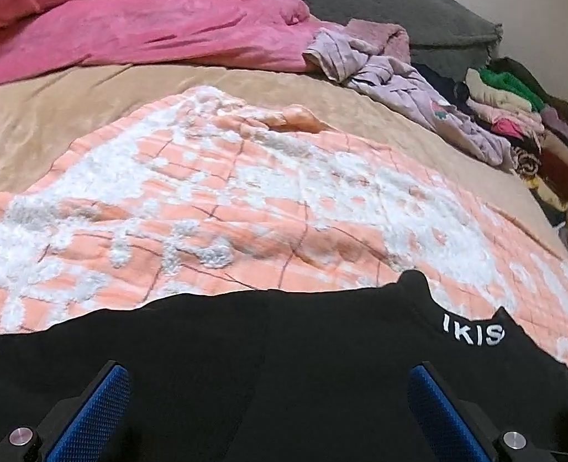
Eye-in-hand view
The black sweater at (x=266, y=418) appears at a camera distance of 14.8 centimetres.
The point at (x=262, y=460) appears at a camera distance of 13.0 centimetres.
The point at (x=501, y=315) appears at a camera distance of 28.0 centimetres.
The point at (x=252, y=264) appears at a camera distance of 23.9 centimetres.
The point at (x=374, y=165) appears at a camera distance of 45.1 centimetres.
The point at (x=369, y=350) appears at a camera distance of 20.2 centimetres.
